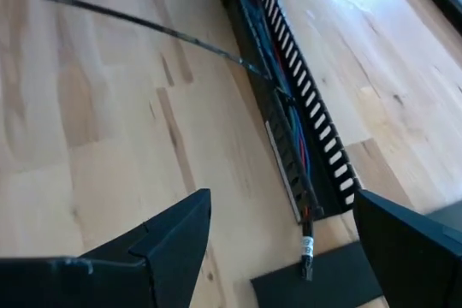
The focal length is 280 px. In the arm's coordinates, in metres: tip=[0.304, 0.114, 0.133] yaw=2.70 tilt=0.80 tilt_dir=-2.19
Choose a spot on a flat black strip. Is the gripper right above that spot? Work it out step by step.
Flat black strip: pixel (317, 287)
Where the gripper would land: (242, 246)
Offset right in the picture ~ 0.062 m
Offset up in the picture ~ -0.033 m
Picture right, in the arm's axes = (cos(yaw), sin(yaw)) = (cos(2.70), sin(2.70)) = (-0.904, 0.427)
Picture up, in the arm's axes = (-sin(yaw), cos(yaw)) = (-0.427, -0.904)
Move = offset right * picture right + offset up * picture up = 0.062 * (-0.904, 0.427) + (-0.033) * (-0.427, -0.904) = (-0.042, 0.056) m
Goal = tip + move = (0.304, 0.114) + (-0.042, 0.056) = (0.262, 0.170) m
Distance to move = sqrt((-0.042)**2 + 0.056**2) = 0.070 m
Lined up (within 0.02 m)? 0.070 >= 0.02, so no
